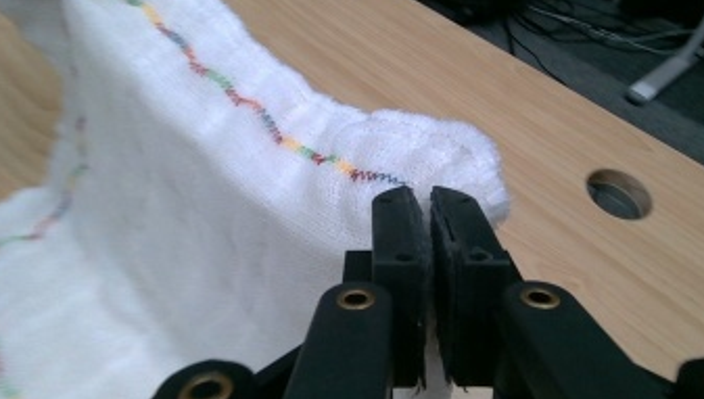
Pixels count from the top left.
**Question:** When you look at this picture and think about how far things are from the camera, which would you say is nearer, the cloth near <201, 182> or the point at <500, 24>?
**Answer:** the cloth near <201, 182>

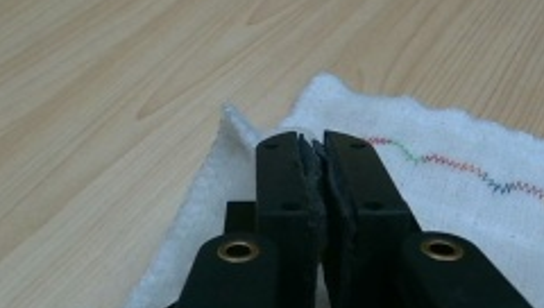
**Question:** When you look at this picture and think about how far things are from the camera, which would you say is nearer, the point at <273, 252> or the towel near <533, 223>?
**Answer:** the point at <273, 252>

